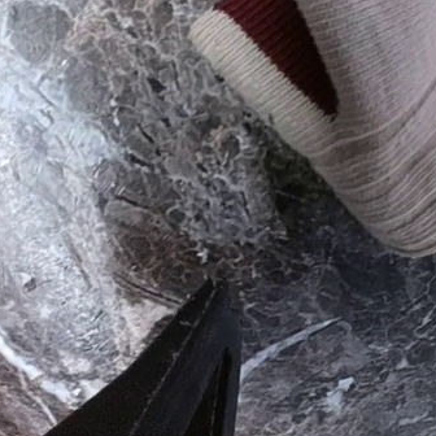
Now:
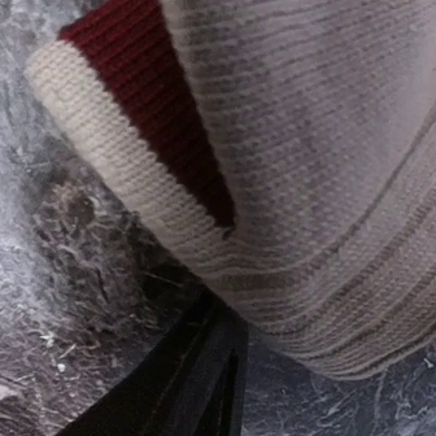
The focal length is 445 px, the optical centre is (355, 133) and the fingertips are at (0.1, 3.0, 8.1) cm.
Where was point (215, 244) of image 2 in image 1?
[326, 126]
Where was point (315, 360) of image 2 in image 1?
[400, 229]
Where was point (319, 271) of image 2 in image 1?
[395, 138]
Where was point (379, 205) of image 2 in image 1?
[428, 99]
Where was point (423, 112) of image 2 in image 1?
out of view
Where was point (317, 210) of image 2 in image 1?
[388, 90]
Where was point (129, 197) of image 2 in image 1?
[266, 104]
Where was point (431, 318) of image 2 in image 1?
out of view
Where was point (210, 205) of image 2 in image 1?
[320, 103]
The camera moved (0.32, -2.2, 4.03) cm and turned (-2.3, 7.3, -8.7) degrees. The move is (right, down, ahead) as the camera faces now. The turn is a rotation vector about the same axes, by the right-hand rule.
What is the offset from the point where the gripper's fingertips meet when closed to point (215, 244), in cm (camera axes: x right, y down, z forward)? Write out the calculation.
Match in image 1: (326, 126)
Lens distortion: significant, but it mostly cancels in the depth
Without the rotation = (326, 126) rotated by (2.3, -7.3, 8.7) degrees = (271, 99)
Disparity in y = 99 - 244 = -145 px
Pixels from centre = 99 - 133 = -34 px
Depth = (focal length × move down - pixels from centre × move ahead) / disparity = (445 × (-2.2) - (-34) × 4.03) / (-145) = (-979 - (-137.02)) / (-145) = -841.98 / (-145) = 5.8 cm
Right of the camera = (x - centre x) × depth / focal length = (215 - 355) × 5.8 / 445 = -1.8 cm
Down from the camera = (y - centre y) × depth / focal length = (244 - 133) × 5.8 / 445 = 1.4 cm
Offset = (right, down, depth) - fingertips = (-1.8, 1.4, 5.8) - (0.1, 3.0, 8.1) = (-1.9, -1.6, -2.3) cm
If I closed now, would that point be between the fingertips? no
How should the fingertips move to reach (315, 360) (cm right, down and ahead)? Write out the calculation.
Match in image 1: (400, 229)
Lens distortion: too large to triangulate
Depth ≈ 7.8 cm
Right of the camera ≈ -0.8 cm
Down from the camera ≈ 4.3 cm
Offset = (right, down, depth) - fingertips = (-0.8, 4.3, 7.8) - (0.1, 3.0, 8.1) = (-0.9, 1.3, -0.3) cm
If I closed now, would that point be between the fingertips? yes
